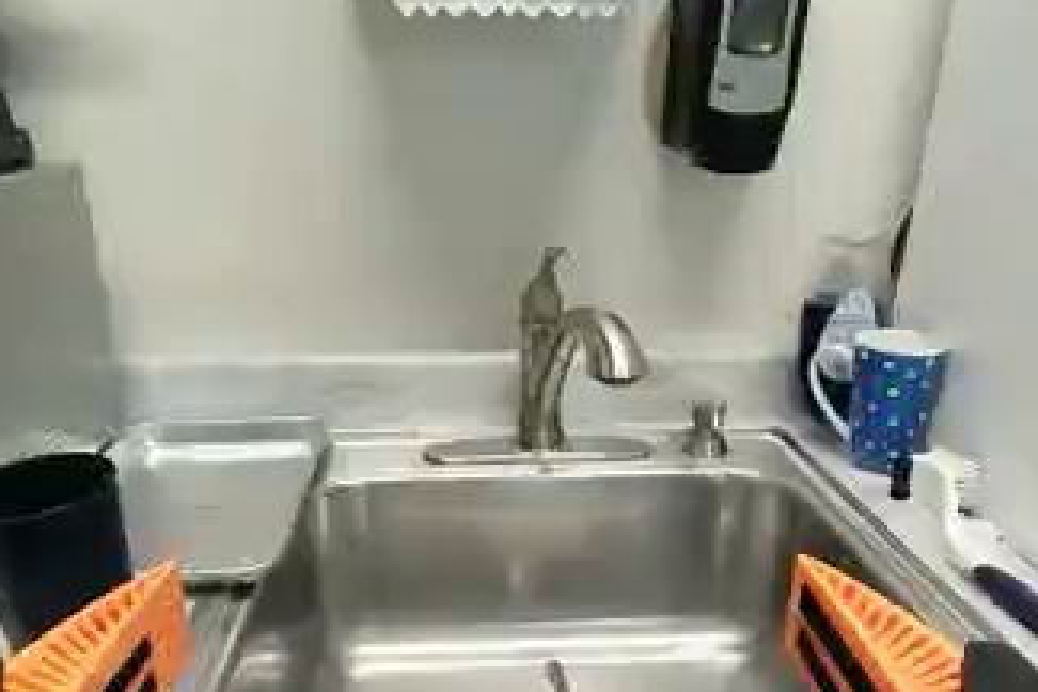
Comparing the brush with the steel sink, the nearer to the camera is the brush.
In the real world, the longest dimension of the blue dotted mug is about 15.5 cm.
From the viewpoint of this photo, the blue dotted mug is 80.6 cm away.
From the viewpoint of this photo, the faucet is 79.9 cm away.
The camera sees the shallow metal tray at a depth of 87.2 cm.
